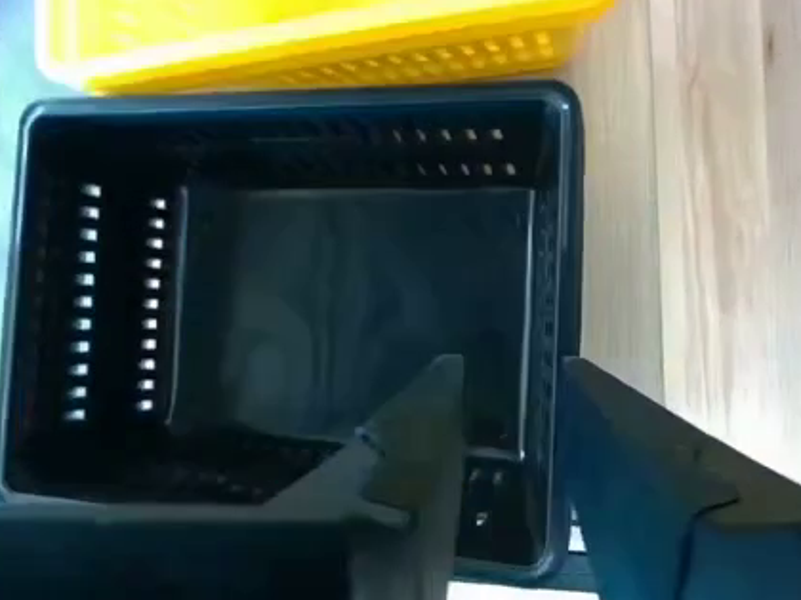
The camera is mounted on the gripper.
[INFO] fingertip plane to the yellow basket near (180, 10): 13.7 cm
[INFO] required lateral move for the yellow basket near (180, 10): left
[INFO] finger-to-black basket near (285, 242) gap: 14.9 cm
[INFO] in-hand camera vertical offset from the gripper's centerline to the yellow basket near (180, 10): up by 7.1 cm
